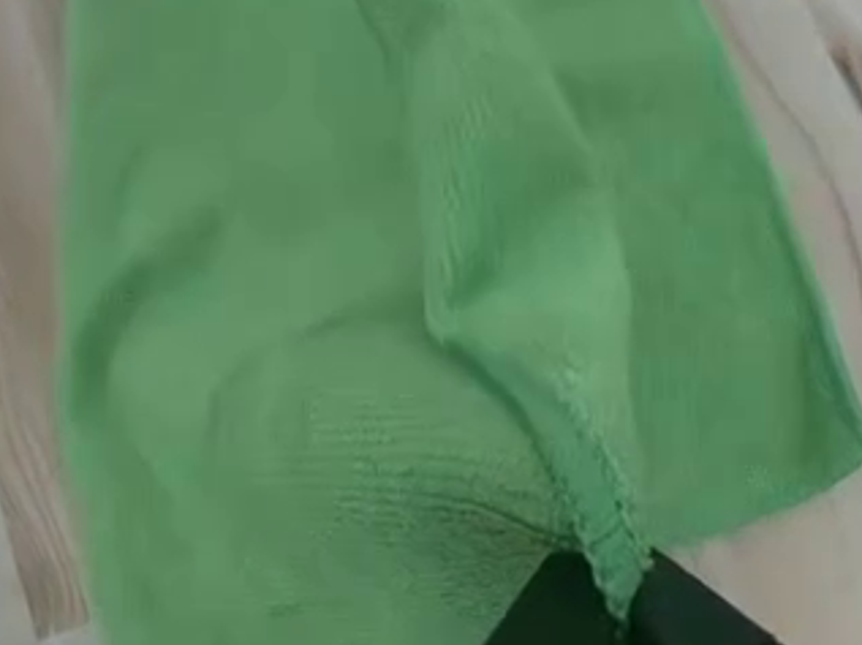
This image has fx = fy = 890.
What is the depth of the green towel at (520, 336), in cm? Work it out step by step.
True size ≈ 19.8 cm
Endpoints: (66, 336), (830, 336)
Size in the image = 830 − 66 = 764 px
Depth = focal length × true size ÷ size in the image = 890 × 19.8 ÷ 764 = 23.1 cm
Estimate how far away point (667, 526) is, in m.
0.223
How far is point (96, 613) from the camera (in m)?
0.226
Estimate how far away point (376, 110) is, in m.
0.236
